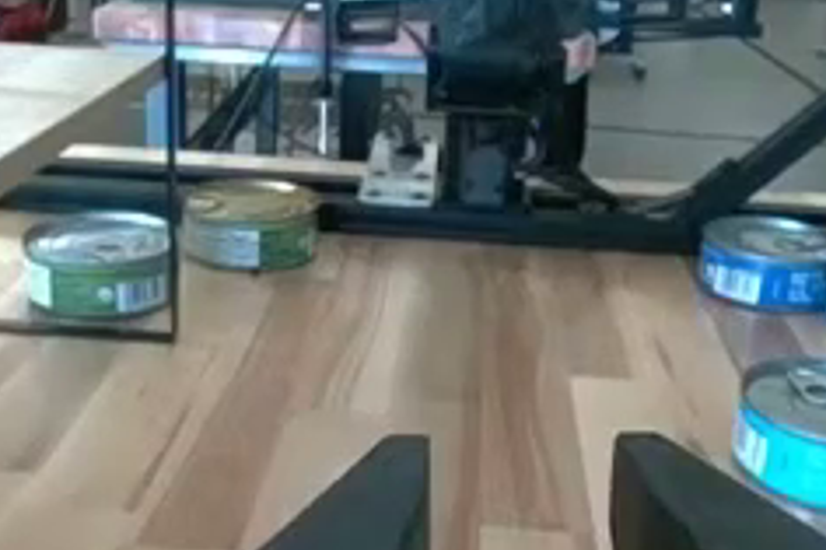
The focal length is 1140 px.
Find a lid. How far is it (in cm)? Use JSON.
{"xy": [85, 236], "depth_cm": 61.9}
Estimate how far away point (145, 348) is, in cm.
57.3
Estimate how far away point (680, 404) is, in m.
0.545
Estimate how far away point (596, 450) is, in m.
0.499
